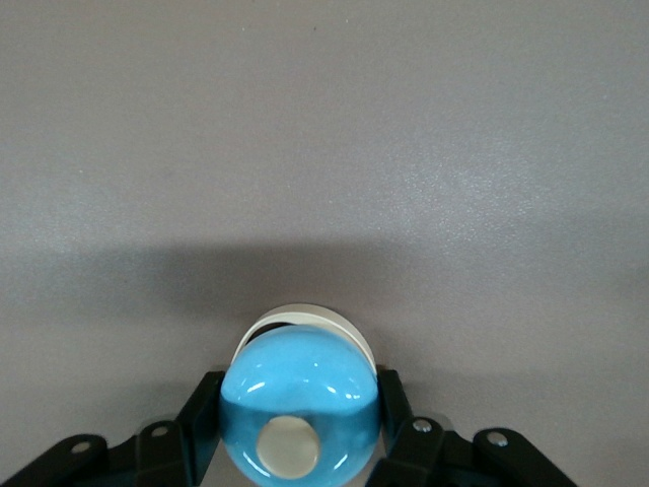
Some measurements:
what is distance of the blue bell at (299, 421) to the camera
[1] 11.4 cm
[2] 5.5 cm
[1] 11.4 cm

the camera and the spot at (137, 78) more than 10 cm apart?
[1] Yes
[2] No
[1] Yes

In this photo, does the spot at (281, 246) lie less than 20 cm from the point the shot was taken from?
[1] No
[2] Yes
[2] Yes

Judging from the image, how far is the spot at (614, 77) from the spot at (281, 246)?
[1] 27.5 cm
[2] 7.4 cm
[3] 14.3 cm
[3] 14.3 cm

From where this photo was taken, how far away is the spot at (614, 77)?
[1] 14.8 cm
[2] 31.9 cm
[1] 14.8 cm

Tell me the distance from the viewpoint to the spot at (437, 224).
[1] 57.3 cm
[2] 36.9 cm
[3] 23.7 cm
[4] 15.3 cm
[4] 15.3 cm

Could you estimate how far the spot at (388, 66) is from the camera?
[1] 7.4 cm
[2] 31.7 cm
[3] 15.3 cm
[3] 15.3 cm

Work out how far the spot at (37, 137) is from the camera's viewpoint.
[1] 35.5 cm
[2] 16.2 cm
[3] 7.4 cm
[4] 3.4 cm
[2] 16.2 cm

